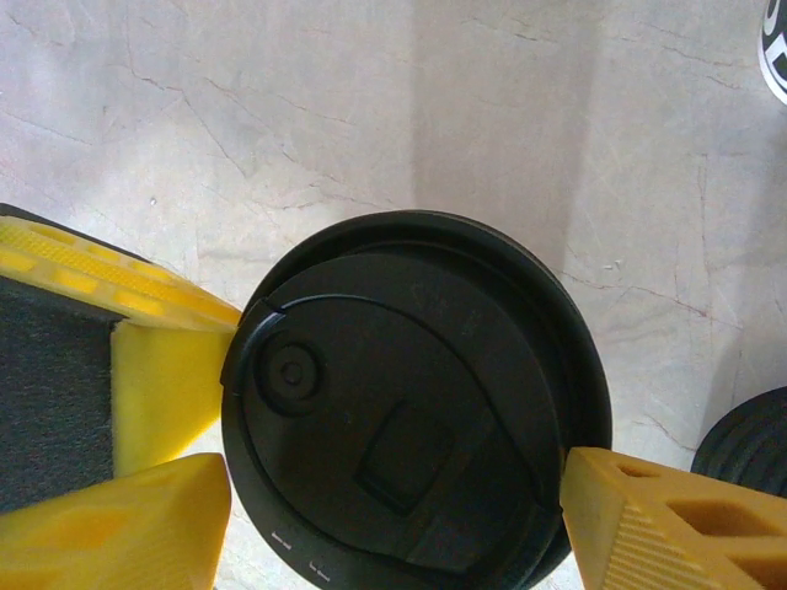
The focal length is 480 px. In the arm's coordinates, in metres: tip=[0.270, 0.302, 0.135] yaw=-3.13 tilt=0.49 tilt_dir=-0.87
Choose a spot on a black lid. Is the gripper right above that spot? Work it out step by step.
Black lid: pixel (413, 375)
Spot straight below the gripper: (396, 477)
Gap right in the picture ≈ 0.003 m
Gap up in the picture ≈ 0.020 m
Picture right, in the arm's axes = (cos(yaw), sin(yaw)) = (cos(-3.13), sin(-3.13)) = (-1.000, -0.012)
Picture up, in the arm's axes = (-sin(yaw), cos(yaw)) = (0.012, -1.000)
Move = gap right × picture right + gap up × picture up = 0.003 × (-1.000, -0.012) + 0.020 × (0.012, -1.000) = (-0.003, -0.020) m
New position = tip + move = (0.270, 0.302) + (-0.003, -0.020) = (0.267, 0.282) m
Length of the move = √((-0.003)² + (-0.020)²) = 0.02022 m
Lined up (within 0.02 m)? 0.02022 ≥ 0.02, so no
